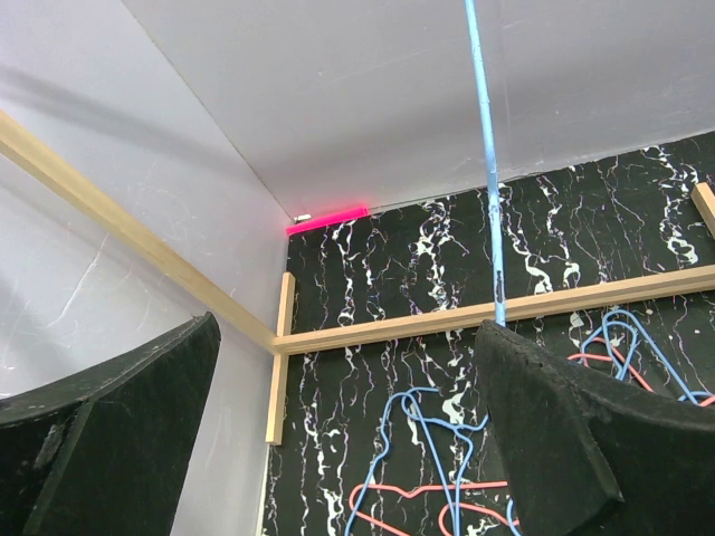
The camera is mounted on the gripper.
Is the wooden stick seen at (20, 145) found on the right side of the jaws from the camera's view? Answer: No
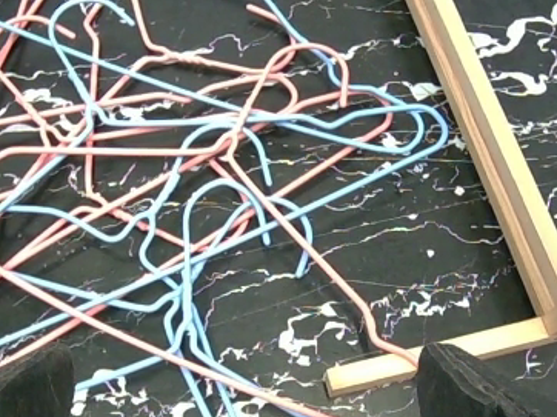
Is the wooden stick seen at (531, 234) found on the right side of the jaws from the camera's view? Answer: Yes
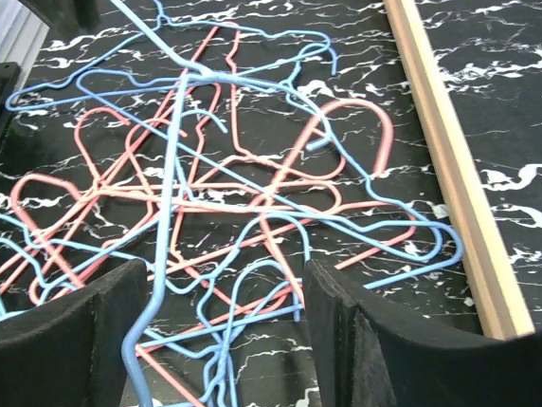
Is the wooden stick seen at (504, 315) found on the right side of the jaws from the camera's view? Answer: Yes
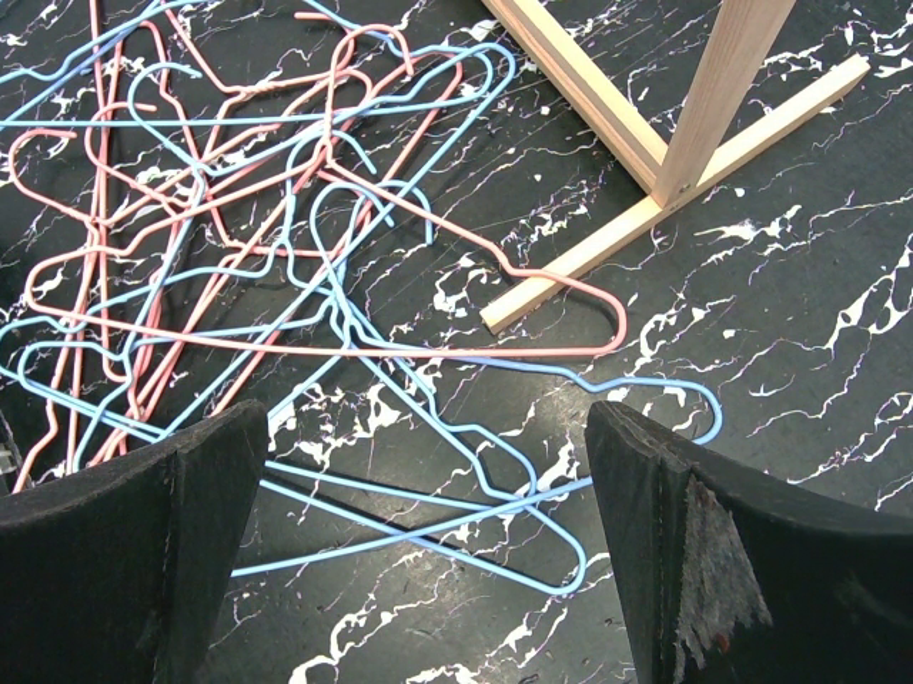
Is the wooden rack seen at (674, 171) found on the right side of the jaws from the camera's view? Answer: Yes
